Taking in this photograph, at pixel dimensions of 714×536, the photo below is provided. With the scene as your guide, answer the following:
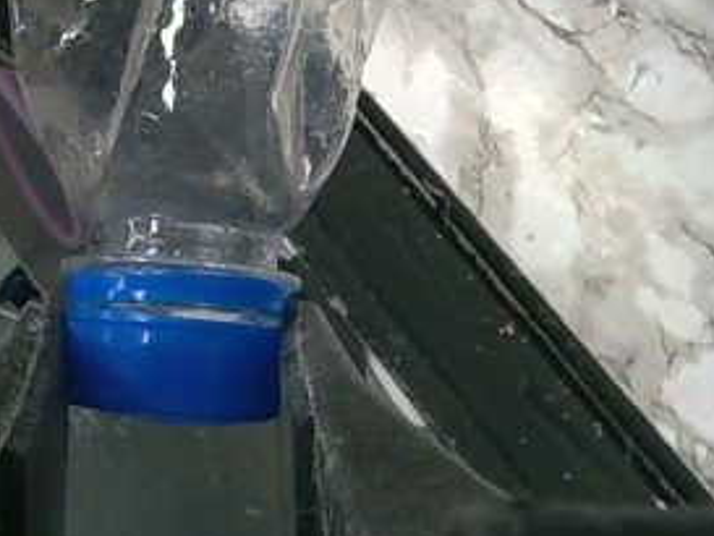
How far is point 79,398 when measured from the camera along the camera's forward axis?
0.134m

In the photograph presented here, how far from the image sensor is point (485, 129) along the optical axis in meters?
0.438

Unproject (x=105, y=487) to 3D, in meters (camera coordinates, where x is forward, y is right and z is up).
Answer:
(0.562, -0.139, -0.120)

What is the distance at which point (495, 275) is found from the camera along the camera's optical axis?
44.5cm

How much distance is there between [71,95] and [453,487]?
0.258ft

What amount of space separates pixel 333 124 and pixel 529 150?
0.986 ft

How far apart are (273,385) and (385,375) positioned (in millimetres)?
335

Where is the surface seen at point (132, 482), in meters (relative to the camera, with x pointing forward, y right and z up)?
(0.553, -0.122, -0.115)

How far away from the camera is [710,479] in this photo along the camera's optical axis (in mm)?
410

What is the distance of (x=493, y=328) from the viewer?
446mm

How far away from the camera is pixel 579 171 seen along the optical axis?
42.1cm

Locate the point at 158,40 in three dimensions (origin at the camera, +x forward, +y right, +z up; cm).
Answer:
(12.9, -2.6, 3.0)

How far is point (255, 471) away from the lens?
512 millimetres

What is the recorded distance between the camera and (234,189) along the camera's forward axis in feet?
0.437

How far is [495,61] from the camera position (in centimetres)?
43.3

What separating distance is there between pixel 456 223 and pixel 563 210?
0.157ft
